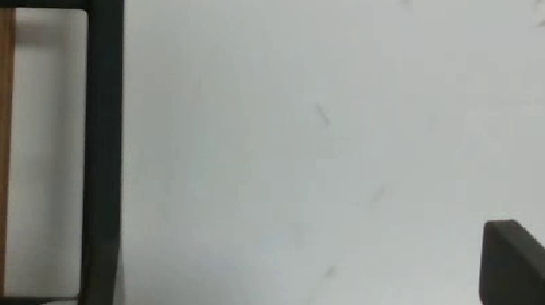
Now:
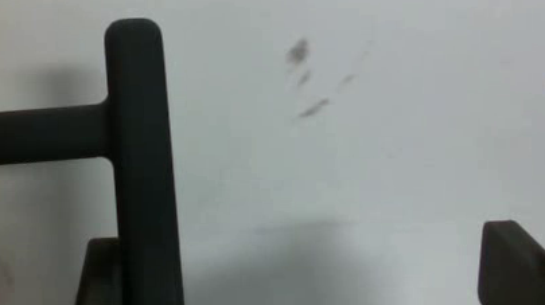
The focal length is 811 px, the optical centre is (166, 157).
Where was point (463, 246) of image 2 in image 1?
out of view
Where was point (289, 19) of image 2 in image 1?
out of view
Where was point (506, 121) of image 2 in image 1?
out of view
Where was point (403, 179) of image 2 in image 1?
out of view
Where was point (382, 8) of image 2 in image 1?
out of view
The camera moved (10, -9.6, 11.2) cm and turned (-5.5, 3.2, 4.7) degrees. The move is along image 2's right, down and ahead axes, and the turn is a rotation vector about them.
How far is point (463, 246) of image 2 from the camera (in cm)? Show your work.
In image 1: out of view, so can't triangulate
Depth by eye ≈ 26.2 cm
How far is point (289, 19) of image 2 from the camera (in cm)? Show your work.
In image 1: out of view, so can't triangulate
Depth by eye ≈ 27.2 cm
